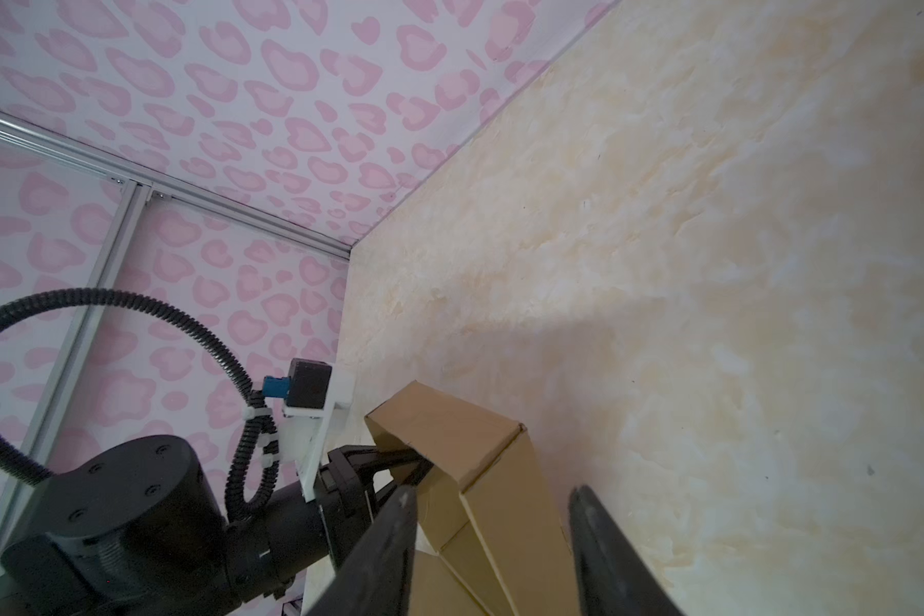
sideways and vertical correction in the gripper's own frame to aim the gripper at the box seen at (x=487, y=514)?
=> 0.001 metres right / 0.085 metres down
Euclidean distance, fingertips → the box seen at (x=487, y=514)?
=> 0.101 metres
